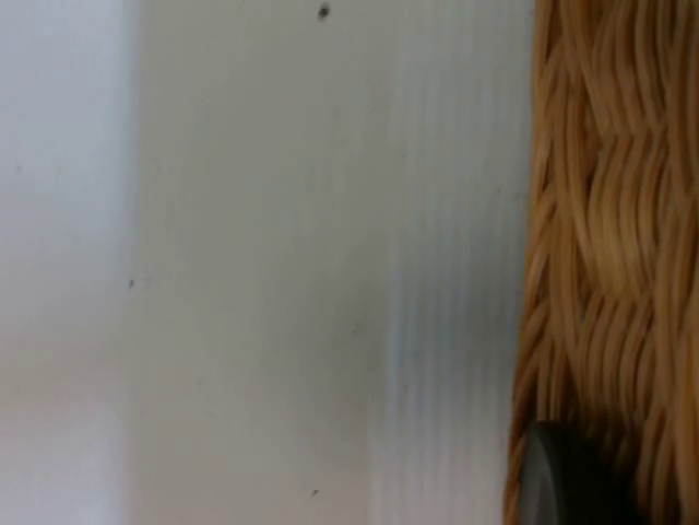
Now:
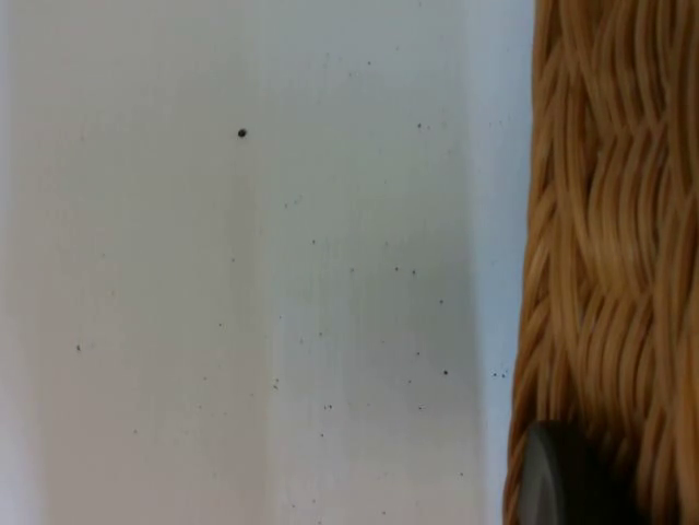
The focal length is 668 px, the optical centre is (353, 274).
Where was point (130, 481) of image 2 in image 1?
[191, 436]
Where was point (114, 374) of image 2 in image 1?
[169, 313]
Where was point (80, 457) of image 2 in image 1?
[133, 409]
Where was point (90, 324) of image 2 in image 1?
[140, 254]
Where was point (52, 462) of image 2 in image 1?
[102, 414]
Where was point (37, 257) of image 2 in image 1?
[76, 172]
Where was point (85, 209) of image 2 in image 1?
[131, 114]
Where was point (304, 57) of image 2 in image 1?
out of view
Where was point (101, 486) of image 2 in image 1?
[158, 441]
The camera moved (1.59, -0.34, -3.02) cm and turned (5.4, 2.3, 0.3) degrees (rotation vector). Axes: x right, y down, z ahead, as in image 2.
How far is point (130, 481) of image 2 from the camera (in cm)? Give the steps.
In image 1: (191, 436)
Lens distortion: small
With the camera's turn undone = (191, 436) rotated by (-5.4, -2.3, -0.3) degrees = (158, 508)
Parallax in x = 158 - 130 = 28 px
Pixels from centre = 158 - 353 = -195 px
Depth = (focal length * move right - pixels from centre * move ahead) / parallax = (668 * 1.59 - (-195) * (-3.02)) / 28 = (1062.12 - 588.9) / 28 = 473.22 / 28 = 16.9 cm
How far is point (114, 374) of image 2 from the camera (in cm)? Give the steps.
In image 1: (169, 313)
Lens distortion: small
With the camera's turn undone = (169, 313) rotated by (-5.4, -2.3, -0.3) degrees = (138, 379)
Parallax in x = 138 - 114 = 24 px
Pixels from centre = 138 - 353 = -215 px
Depth = (focal length * move right - pixels from centre * move ahead) / parallax = (668 * 1.59 - (-215) * (-3.02)) / 24 = (1062.12 - 649.3) / 24 = 412.82 / 24 = 17.2 cm
